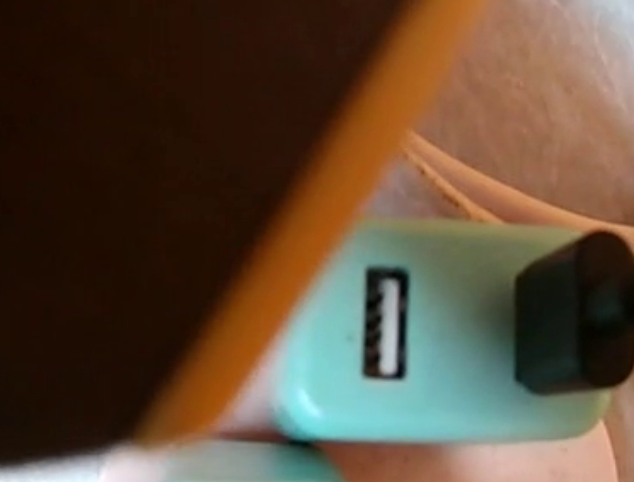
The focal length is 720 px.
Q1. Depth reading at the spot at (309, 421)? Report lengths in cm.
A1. I'd estimate 7.8 cm.

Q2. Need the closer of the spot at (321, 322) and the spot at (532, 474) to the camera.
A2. It's the spot at (321, 322).

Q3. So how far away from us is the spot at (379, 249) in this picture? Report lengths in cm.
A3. About 8.4 cm.

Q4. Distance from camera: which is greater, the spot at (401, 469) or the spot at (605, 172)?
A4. The spot at (605, 172) sits farther back.

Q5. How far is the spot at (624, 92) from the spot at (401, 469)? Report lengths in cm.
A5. Roughly 11.3 cm.

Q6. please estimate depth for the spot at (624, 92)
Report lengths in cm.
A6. The depth is 16.9 cm.

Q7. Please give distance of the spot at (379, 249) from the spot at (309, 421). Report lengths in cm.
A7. They're about 2.1 cm apart.

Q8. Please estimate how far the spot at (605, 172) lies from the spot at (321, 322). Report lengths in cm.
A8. About 11.3 cm apart.

